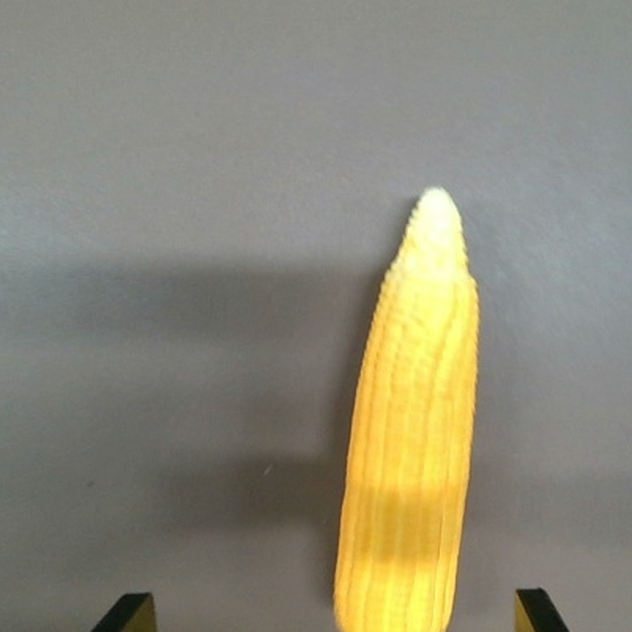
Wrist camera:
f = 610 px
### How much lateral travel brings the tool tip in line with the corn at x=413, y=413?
2.4cm right.

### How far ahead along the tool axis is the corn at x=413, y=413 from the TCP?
5.1cm.

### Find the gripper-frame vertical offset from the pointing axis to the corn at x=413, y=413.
4.1cm up.

